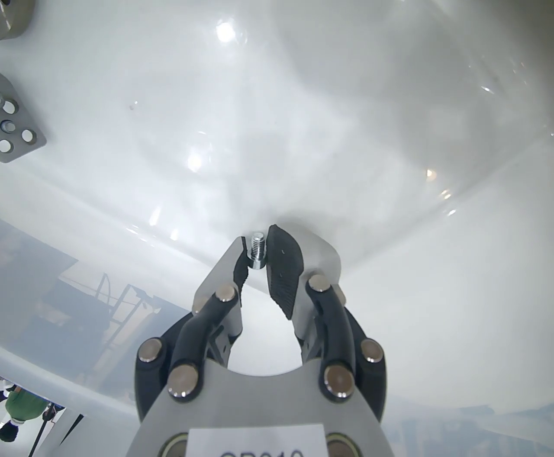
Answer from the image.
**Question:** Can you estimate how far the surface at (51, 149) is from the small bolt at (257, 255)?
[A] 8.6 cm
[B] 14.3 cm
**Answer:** B

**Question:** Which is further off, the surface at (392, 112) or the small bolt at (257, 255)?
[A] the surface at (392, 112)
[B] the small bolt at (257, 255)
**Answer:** B

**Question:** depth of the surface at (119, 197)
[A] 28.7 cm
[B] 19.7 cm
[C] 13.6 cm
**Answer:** C

